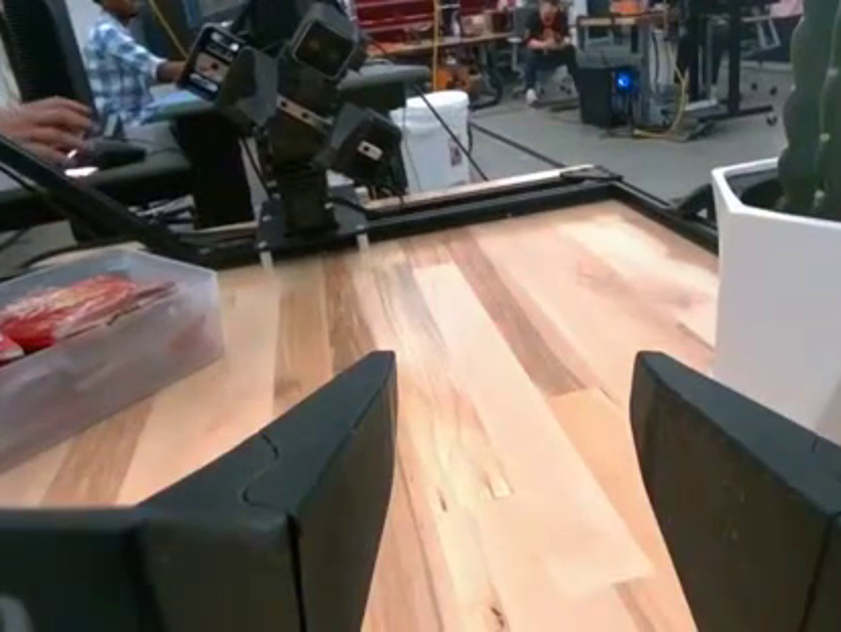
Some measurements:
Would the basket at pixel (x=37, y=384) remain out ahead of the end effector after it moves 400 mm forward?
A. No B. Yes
A. No
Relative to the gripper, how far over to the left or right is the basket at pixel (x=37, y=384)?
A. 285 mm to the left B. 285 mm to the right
A. 285 mm to the left
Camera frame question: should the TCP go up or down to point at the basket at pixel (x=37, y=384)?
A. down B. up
A. down
